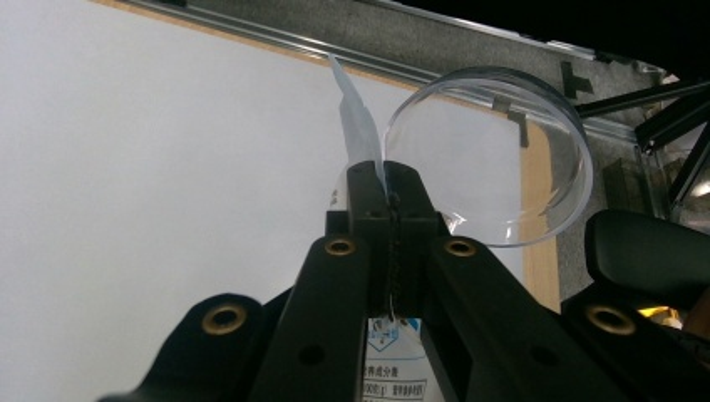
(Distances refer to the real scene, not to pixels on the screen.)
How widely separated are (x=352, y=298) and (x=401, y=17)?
149.8 centimetres

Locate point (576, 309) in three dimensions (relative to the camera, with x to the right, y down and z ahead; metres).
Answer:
(0.040, 0.019, 0.065)

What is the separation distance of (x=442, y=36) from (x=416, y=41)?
121 mm

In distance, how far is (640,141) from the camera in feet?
4.472

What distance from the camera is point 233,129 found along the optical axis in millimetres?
301

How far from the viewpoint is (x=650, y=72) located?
1521 mm

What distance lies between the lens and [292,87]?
1.087 feet

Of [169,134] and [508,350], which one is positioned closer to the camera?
[508,350]

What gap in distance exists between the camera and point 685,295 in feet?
1.145

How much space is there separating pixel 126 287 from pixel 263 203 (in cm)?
10.6

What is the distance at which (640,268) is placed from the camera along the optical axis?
1.185 feet

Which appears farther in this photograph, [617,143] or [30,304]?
[617,143]

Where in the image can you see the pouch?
[355, 118]

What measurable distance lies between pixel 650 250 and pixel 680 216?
1.200 meters

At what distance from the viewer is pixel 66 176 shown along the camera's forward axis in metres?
0.259

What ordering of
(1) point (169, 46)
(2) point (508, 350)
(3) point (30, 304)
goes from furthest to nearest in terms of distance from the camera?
(1) point (169, 46)
(3) point (30, 304)
(2) point (508, 350)

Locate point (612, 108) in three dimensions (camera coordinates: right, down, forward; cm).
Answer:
(90.5, -32.8, 126.8)

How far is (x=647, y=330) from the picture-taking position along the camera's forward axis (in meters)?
0.060
